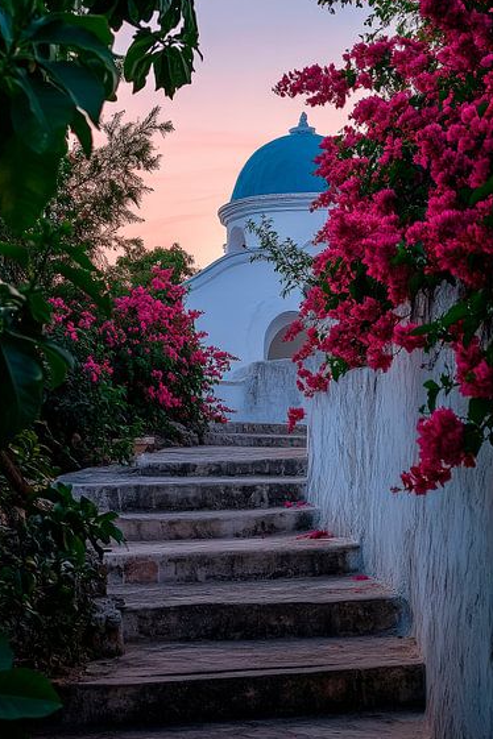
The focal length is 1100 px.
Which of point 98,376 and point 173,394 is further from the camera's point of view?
point 173,394

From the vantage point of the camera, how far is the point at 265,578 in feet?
18.3

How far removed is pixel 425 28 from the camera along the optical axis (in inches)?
238

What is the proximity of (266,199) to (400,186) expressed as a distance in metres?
18.5

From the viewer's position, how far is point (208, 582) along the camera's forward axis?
18.2 ft

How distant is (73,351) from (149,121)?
12.9ft

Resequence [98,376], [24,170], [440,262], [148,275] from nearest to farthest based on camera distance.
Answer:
[24,170] → [440,262] → [98,376] → [148,275]

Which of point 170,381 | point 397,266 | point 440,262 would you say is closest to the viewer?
point 440,262

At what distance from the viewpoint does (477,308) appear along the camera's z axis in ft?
9.37

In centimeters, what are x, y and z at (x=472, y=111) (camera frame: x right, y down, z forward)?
(66, -76, 322)

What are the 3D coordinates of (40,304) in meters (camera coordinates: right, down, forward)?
(-0.29, -0.09, 1.57)

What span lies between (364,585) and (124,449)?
3.56m

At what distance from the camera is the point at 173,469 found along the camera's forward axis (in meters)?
8.13

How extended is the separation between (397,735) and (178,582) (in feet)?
6.48

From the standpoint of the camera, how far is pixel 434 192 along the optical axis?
350 centimetres

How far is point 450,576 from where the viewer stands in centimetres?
356

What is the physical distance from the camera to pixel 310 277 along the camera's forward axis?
9547 mm

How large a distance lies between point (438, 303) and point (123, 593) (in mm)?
2247

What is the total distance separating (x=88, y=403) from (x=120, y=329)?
7.98 ft

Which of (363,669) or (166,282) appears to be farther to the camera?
(166,282)

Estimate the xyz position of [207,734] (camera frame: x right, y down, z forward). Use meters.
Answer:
(-0.14, 1.28, 3.85)

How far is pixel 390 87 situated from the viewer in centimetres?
666
